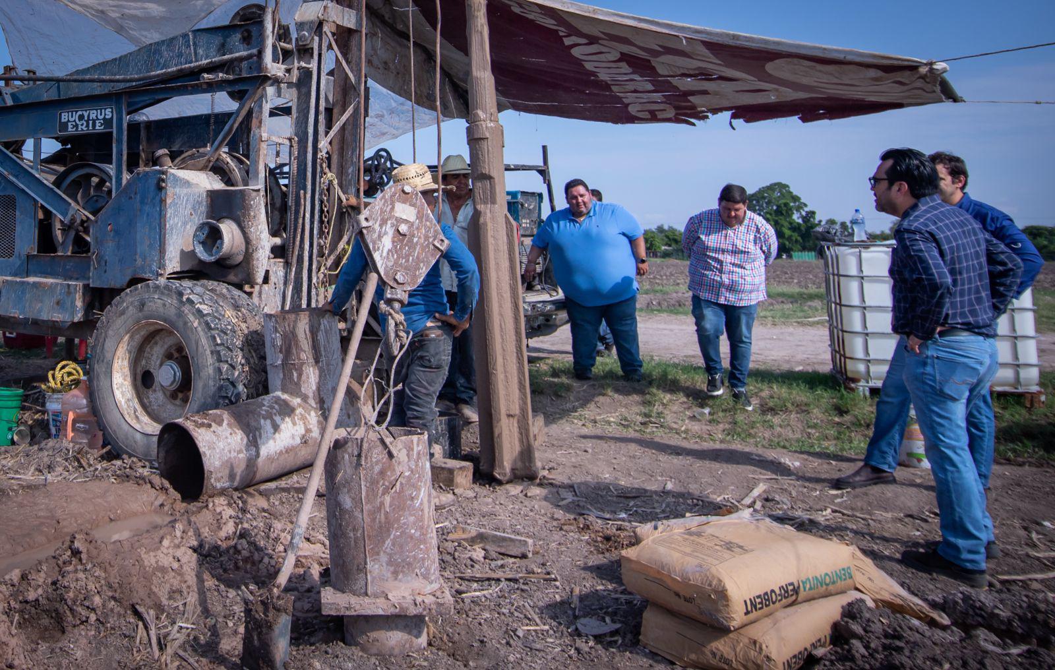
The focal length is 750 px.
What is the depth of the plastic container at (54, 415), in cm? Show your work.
Endpoints: (57, 392), (52, 438)
Real size: about 33.6 cm
Apparent size = sqrt((57 - 52)^2 + (438 - 392)^2) = 46 px
Depth = focal length * real size / apparent size = 750 * 33.6 / 46 = 547.8 cm
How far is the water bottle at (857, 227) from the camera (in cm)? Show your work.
Endpoints: (855, 208), (860, 241)
Real size: about 40.5 cm
Apparent size = sqrt((860 - 855)^2 + (241 - 208)^2) = 33 px
Depth = focal length * real size / apparent size = 750 * 40.5 / 33 = 920.5 cm
